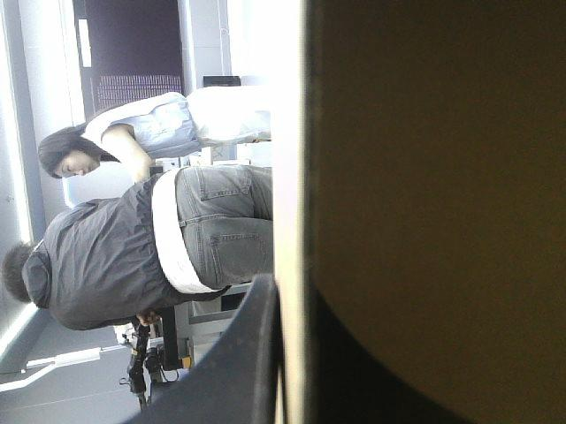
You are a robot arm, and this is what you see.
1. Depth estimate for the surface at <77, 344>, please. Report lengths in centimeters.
345 cm or so.
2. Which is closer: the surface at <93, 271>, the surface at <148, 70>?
I'd say the surface at <93, 271>.
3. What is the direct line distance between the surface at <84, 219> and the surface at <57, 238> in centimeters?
Best guess: 9 cm.
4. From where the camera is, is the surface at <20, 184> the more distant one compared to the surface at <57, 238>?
yes
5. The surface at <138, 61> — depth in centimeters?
Estimated at 352 cm.
